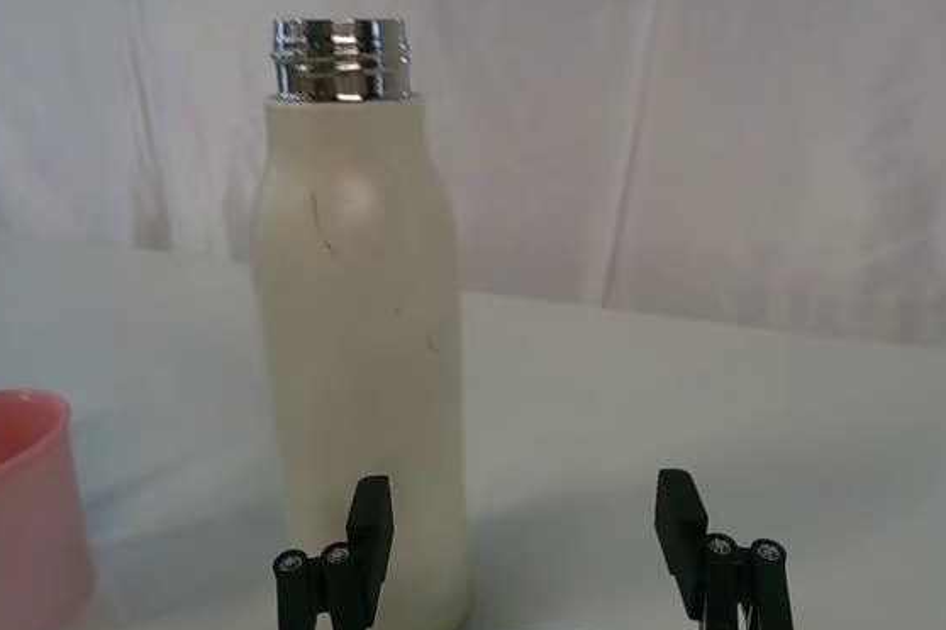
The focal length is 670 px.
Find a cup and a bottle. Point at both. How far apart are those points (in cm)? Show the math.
Cup: at (21, 559), depth ≈ 24.2 cm
Bottle: at (355, 276), depth ≈ 18.9 cm
Offset in the image plane ≈ 17.0 cm
Depth offset = 24.2 - 18.9 = 5.3 cm
Total distance = sqrt(offset in the image plane^2 + depth offset^2) = sqrt(17.0^2 + 5.3^2) = 17.8 cm
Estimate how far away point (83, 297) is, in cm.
59.8
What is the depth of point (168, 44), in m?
0.687
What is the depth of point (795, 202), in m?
0.533
